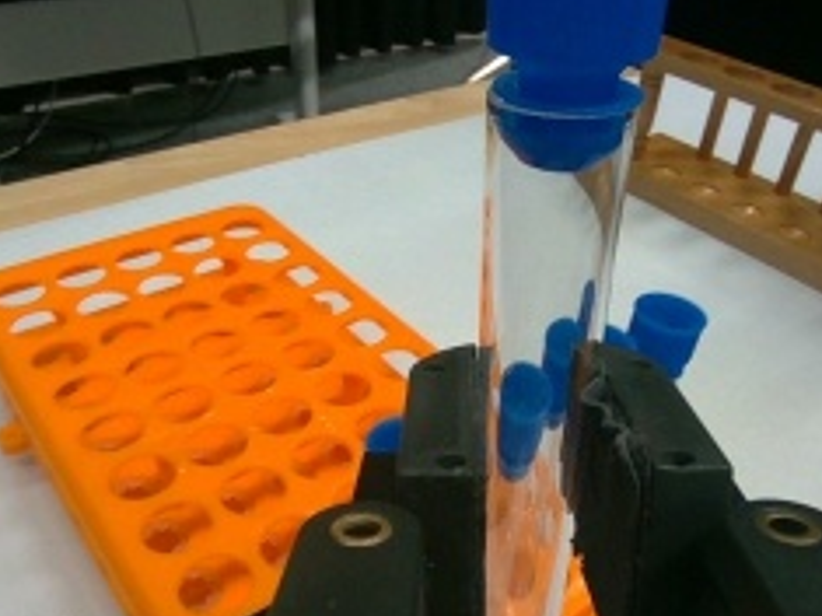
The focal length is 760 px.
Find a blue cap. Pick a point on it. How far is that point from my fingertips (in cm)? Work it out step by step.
Where the fingertips would meet: pixel (528, 430), depth ≈ 11.2 cm
Blue cap: pixel (666, 323), depth ≈ 16.4 cm
Forward = object depth − fingertip depth = 16.4 − 11.2 = 5.2 cm
Right of the fingertips ≈ 3.5 cm
Down from the fingertips ≈ -2.0 cm
Total distance = √(forward² + right² + down²) = √(5.2² + 3.5² + (-2.0)²) = 6.6 cm
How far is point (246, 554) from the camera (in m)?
0.196
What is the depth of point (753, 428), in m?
0.320
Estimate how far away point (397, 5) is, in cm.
239.7
